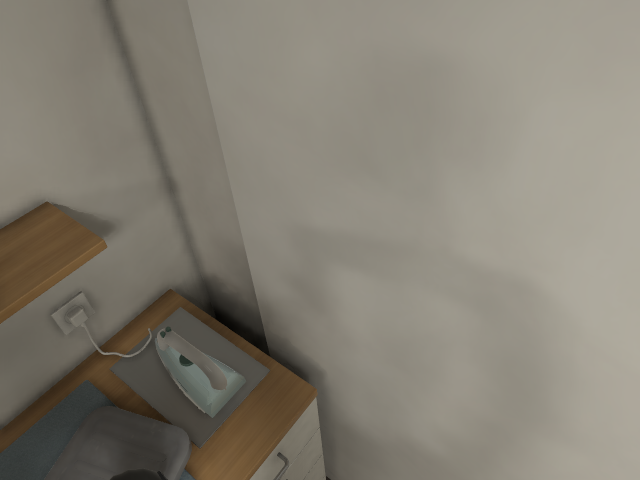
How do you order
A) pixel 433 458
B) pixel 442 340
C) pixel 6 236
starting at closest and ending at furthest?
1. pixel 442 340
2. pixel 6 236
3. pixel 433 458

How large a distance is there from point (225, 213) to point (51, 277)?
0.417m

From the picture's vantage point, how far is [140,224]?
124.1cm

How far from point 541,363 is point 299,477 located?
2.964 ft

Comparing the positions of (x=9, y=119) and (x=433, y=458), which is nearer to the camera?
(x=9, y=119)

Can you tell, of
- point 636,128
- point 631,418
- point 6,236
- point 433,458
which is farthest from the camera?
point 433,458

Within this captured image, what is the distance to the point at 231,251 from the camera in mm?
1280

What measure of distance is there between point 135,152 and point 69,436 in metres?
0.671

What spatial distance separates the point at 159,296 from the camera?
1.409 metres

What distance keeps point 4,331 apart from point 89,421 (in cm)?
27.4

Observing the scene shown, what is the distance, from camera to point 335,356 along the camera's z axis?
1.151 meters

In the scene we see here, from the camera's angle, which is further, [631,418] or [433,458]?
[433,458]

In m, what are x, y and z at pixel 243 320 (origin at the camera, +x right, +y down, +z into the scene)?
(-0.240, 0.253, 1.535)

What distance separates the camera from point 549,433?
81.2 cm

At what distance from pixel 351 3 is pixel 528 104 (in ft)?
0.744

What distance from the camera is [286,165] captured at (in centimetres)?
81.6

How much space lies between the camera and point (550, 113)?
1.605ft

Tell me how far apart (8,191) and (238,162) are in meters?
0.454

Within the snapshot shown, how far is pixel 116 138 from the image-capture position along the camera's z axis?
1083mm

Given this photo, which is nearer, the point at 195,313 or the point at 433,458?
the point at 433,458

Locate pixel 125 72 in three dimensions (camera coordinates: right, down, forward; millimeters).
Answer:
(-412, -355, 1035)

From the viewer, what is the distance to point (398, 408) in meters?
1.110

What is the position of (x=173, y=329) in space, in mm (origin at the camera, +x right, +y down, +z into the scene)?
(-396, 242, 1319)
